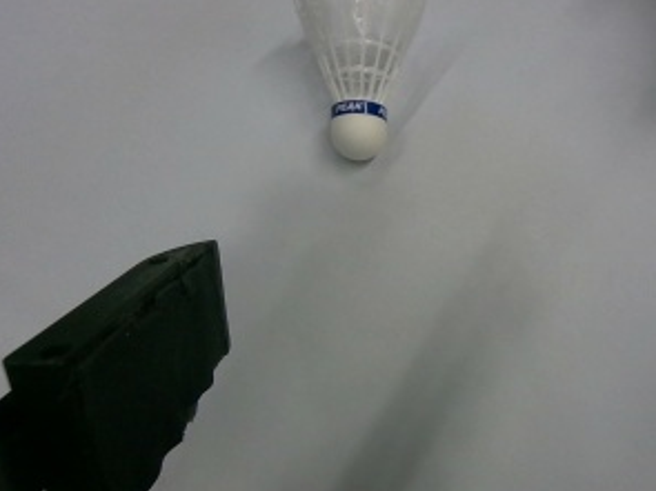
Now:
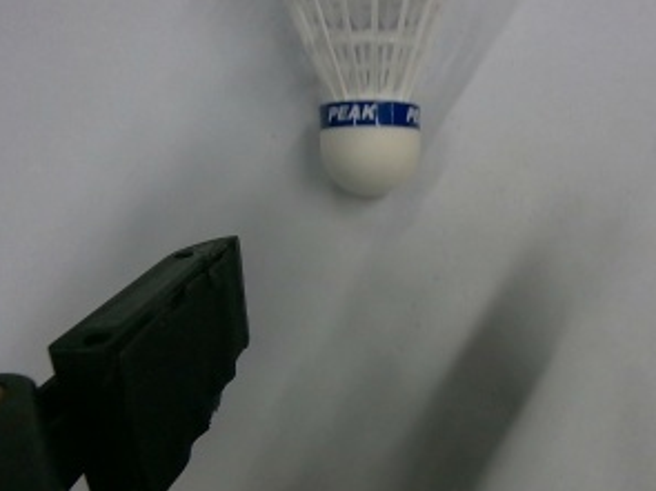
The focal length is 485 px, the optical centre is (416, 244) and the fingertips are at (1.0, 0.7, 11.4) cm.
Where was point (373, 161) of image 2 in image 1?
[362, 134]
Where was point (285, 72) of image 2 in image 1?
[310, 101]
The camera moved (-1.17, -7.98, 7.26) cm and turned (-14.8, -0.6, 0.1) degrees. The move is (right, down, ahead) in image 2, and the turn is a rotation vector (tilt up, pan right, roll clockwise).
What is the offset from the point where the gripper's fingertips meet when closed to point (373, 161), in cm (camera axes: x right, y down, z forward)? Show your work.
Same point in image 1: (362, 134)
Lens distortion: small
Corrected for the turn = (362, 134) rotated by (14.8, 0.6, -0.1) degrees = (362, -9)
Shift in y = -9 − 161 = -170 px
Pixels from centre = -9 − 244 = -253 px
Depth = (focal length × move down − pixels from centre × move ahead) / shift = (485 × (-7.98) − (-253) × 7.26) / (-170) = (-3870.3 − (-1836.78)) / (-170) = -2033.52 / (-170) = 12.0 cm
Right of the camera = (x − centre x) × depth / focal length = (373 − 416) × 12.0 / 485 = -1.1 cm
Down from the camera = (y − centre y) × depth / focal length = (161 − 244) × 12.0 / 485 = -2.1 cm
Offset = (right, down, depth) − fingertips = (-1.1, -2.1, 12.0) − (1.0, 0.7, 11.4) = (-2.1, -2.8, 0.6) cm
Between the fingers? no
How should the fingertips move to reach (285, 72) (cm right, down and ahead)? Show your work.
Same point in image 1: (310, 101)
Lens distortion: small
Corrected for the turn = (310, 101) rotated by (14.8, 0.6, -0.1) degrees = (302, -49)
Shift in y = -49 − 72 = -121 px
Pixels from centre = -49 − 244 = -293 px
Depth = (focal length × move down − pixels from centre × move ahead) / shift = (485 × (-7.98) − (-293) × 7.26) / (-121) = (-3870.3 − (-2127.18)) / (-121) = -1743.12 / (-121) = 14.4 cm
Right of the camera = (x − centre x) × depth / focal length = (285 − 416) × 14.4 / 485 = -3.9 cm
Down from the camera = (y − centre y) × depth / focal length = (72 − 244) × 14.4 / 485 = -5.1 cm
Offset = (right, down, depth) − fingertips = (-3.9, -5.1, 14.4) − (1.0, 0.7, 11.4) = (-4.9, -5.8, 3.0) cm
Between the fingers? no
